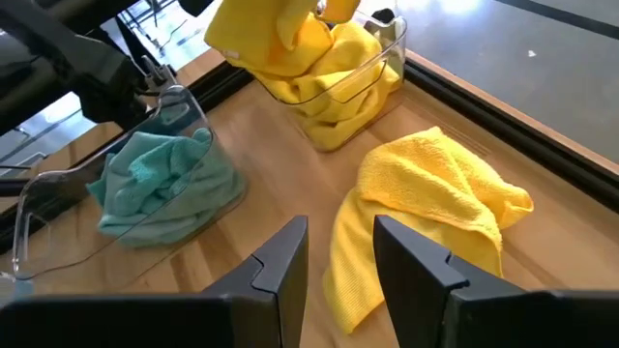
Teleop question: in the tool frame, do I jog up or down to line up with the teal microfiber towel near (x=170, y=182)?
down
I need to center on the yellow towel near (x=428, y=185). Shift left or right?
right
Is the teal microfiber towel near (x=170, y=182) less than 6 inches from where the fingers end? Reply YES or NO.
NO
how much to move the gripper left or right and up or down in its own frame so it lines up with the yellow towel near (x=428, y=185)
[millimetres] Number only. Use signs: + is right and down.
[104, 67]
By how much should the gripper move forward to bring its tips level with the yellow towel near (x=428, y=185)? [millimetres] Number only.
200
